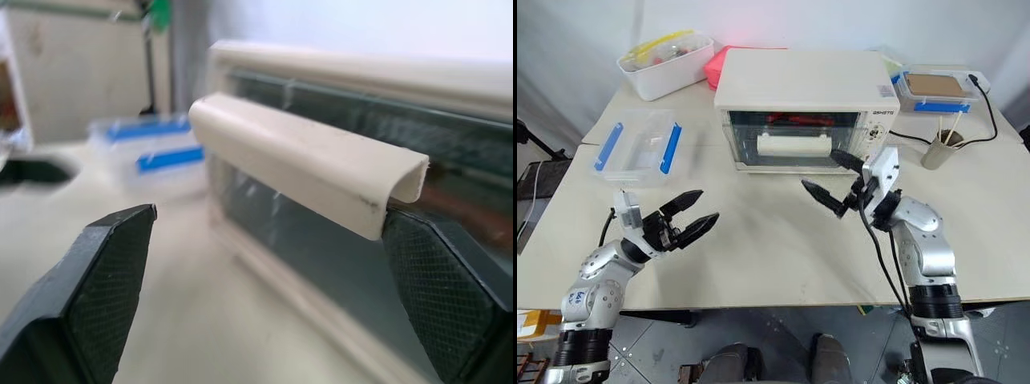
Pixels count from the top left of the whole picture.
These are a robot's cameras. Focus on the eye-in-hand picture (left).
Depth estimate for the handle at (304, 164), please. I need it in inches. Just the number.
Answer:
4.2
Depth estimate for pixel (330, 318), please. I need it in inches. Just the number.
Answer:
8.8
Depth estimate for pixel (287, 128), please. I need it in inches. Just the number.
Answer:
4.9
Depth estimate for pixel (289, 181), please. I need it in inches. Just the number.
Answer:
4.6
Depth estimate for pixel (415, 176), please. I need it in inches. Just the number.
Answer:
3.8
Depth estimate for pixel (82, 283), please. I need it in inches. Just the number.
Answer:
2.3
